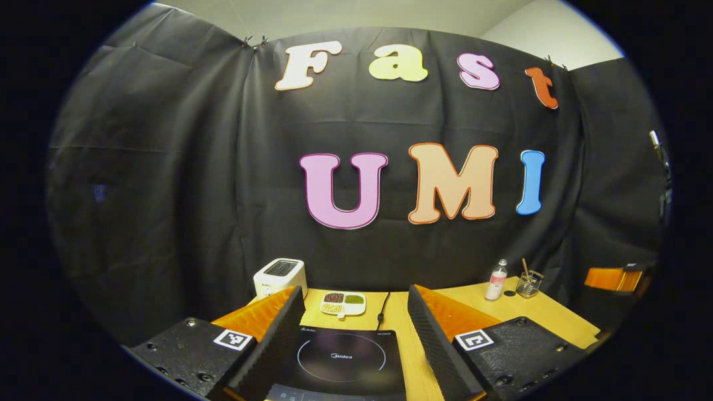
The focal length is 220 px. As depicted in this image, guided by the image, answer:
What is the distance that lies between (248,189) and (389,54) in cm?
79.5

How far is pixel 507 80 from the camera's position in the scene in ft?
1.927

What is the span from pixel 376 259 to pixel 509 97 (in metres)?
0.916

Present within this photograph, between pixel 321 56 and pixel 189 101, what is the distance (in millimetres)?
532

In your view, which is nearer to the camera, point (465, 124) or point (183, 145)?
point (183, 145)

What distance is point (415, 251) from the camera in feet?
2.312

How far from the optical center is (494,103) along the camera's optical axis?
2.006 feet

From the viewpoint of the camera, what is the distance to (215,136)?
618 mm

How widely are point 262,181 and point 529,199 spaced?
102.9 centimetres

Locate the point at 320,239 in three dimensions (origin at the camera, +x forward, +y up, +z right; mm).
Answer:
(712, -154, -125)

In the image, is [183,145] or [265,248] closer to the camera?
[183,145]

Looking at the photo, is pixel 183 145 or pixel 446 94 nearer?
pixel 183 145

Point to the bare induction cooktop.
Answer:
(343,365)

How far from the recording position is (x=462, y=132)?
636mm

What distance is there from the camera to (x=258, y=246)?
0.722m

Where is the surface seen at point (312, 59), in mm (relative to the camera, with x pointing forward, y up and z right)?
(640, 619, -173)

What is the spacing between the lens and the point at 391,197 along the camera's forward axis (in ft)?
2.240

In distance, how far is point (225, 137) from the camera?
659 mm
